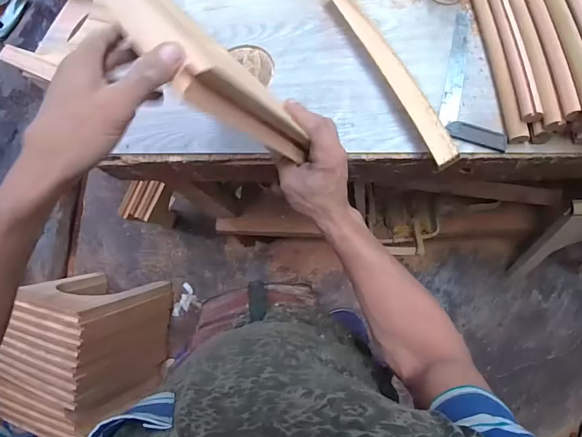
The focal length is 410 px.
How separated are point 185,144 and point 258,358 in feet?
1.316

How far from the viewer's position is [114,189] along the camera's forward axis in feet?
5.388

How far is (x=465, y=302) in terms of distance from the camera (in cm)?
133.9

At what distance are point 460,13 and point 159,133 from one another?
1.912 ft

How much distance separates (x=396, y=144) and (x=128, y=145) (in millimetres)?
450

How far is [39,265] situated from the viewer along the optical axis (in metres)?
1.765

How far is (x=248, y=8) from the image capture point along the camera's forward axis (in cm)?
69.5

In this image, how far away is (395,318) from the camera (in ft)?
1.414

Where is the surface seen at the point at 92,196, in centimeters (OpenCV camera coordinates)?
(-85.9, -7.8, 163.3)

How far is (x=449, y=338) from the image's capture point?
1.344 ft

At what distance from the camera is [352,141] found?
610mm

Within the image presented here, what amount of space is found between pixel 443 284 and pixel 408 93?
97.4cm

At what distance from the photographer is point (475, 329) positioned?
1316mm

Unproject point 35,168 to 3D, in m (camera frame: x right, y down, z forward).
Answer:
(-0.159, -0.027, 0.220)

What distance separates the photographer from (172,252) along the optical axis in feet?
5.173

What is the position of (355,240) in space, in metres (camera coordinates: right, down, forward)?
(0.074, 0.026, 0.467)
